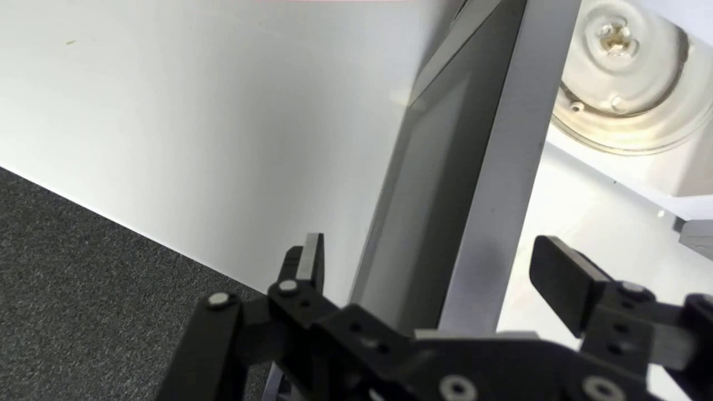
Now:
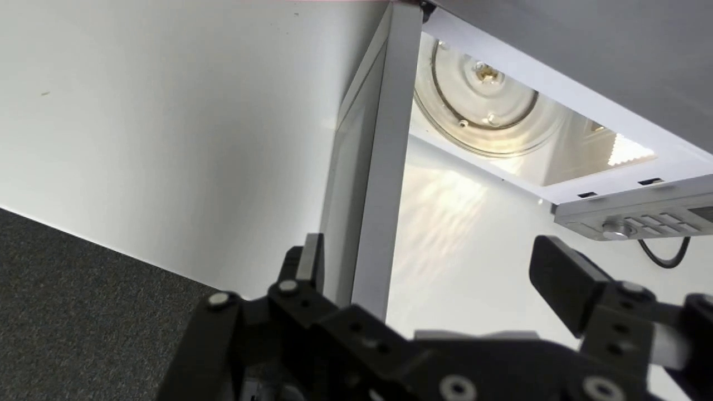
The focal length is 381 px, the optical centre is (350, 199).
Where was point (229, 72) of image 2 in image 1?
[284, 27]
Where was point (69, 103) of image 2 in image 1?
[98, 58]
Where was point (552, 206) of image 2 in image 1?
[677, 221]
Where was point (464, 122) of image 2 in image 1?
[579, 106]
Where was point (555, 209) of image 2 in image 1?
[681, 225]
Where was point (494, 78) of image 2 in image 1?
[625, 48]
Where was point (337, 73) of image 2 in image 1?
[416, 34]
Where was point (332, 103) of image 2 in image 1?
[407, 73]
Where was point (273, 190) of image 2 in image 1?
[328, 176]
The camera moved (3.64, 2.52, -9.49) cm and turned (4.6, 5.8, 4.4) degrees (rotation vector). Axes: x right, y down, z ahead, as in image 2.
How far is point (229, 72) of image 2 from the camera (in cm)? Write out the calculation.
Same point in image 1: (284, 27)
Lens distortion: small
Without the rotation = (284, 27) rotated by (-4.6, -5.8, -4.4) degrees = (234, 66)
Disparity in y = 66 - 72 = -6 px, too small to triangulate
Estimated depth ≈ 52.5 cm
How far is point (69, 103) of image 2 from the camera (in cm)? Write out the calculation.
Same point in image 1: (98, 58)
Lens distortion: small
Without the rotation = (98, 58) rotated by (-4.6, -5.8, -4.4) degrees = (36, 104)
Disparity in x = 36 - 69 = -33 px
Pixels from centre = 36 - 350 = -314 px
Depth = (focal length * move right - pixels from centre * move ahead) / disparity = (381 * 3.64 - (-314) * (-9.49)) / (-33) = (1386.84 - 2979.86) / (-33) = -1593.02 / (-33) = 48.3 cm
